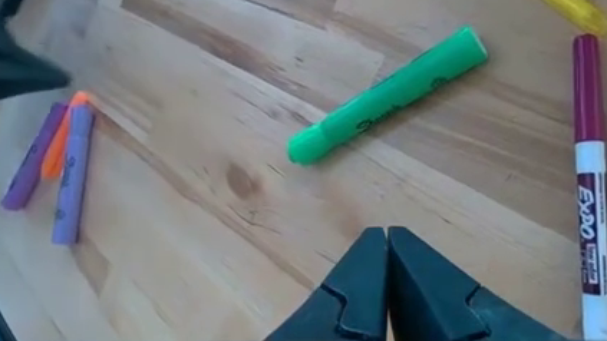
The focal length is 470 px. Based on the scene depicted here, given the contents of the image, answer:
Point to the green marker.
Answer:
(389, 99)

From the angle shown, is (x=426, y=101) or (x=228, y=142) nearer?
(x=426, y=101)

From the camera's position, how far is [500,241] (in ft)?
0.680

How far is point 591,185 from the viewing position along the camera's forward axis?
181mm

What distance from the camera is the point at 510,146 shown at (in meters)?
0.210

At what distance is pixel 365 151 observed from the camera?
256mm

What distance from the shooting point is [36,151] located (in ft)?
1.494

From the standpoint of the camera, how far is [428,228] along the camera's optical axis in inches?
9.01

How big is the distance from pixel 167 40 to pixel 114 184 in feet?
0.408

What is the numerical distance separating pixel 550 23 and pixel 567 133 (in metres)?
0.053

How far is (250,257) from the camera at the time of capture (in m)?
0.297

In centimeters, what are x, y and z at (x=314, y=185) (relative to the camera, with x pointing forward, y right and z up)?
(27.4, 0.7, -0.9)

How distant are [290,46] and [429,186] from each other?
0.133 meters

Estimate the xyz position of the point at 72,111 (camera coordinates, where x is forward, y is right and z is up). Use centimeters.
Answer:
(42.5, -20.1, 5.2)

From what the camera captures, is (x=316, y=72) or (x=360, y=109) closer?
(x=360, y=109)

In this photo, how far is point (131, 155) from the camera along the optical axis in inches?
15.21

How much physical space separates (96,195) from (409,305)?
0.380 m

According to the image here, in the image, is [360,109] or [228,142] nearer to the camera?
[360,109]
